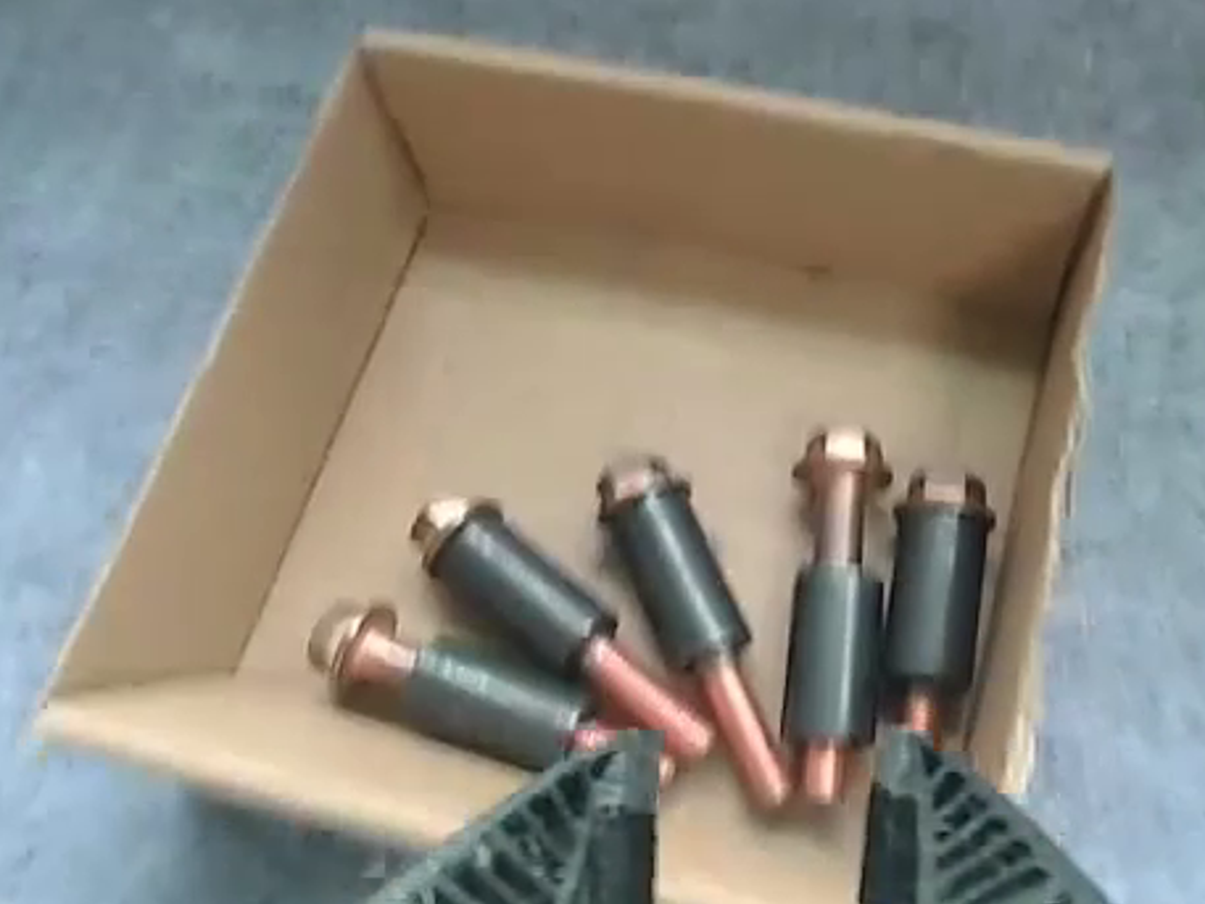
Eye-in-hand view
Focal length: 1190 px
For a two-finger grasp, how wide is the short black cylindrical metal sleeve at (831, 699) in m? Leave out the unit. 0.017
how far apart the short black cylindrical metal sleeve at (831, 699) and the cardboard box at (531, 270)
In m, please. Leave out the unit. 0.127
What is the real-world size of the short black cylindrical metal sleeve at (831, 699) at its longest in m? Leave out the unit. 0.033
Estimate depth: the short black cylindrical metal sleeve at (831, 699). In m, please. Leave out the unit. 0.222
